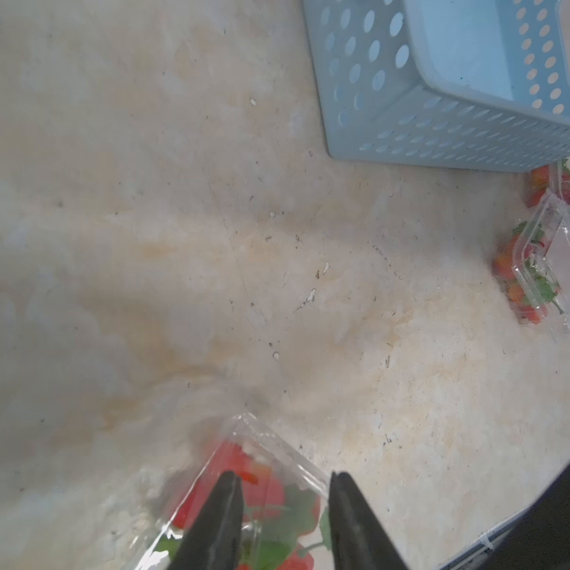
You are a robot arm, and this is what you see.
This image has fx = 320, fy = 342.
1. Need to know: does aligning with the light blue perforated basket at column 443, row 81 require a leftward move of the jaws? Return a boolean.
false
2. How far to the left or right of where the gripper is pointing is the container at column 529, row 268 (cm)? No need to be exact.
Should be 23 centimetres right.
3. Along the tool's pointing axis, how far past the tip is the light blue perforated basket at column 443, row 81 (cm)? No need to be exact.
I'd say 11 centimetres.
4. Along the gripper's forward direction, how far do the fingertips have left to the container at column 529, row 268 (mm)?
Something like 205 millimetres.
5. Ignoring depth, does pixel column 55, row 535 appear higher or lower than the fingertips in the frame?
Pixel column 55, row 535 is lower in the frame.
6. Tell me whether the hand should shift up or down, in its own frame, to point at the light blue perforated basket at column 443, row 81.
Go up.
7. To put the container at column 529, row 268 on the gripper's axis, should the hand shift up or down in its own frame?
Go down.
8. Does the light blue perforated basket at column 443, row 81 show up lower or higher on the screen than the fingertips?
The light blue perforated basket at column 443, row 81 is higher in the picture.
